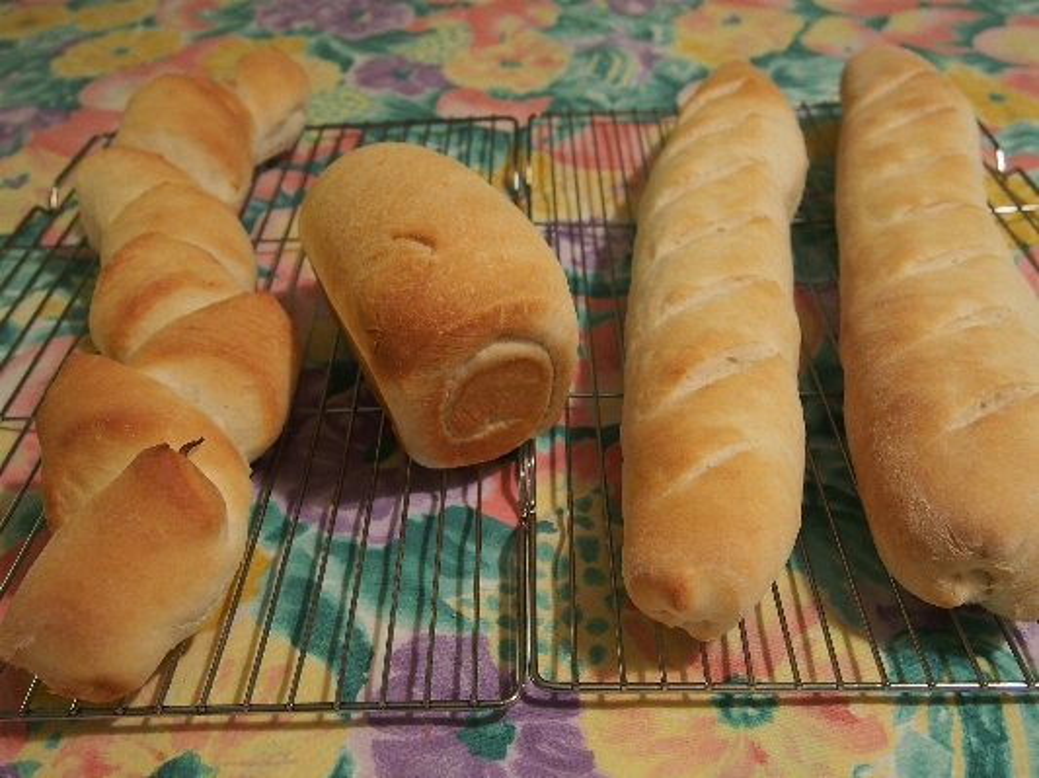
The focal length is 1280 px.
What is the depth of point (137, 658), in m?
0.475
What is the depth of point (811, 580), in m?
0.532
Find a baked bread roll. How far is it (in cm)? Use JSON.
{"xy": [714, 361], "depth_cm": 54.9}
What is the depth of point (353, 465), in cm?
59.1
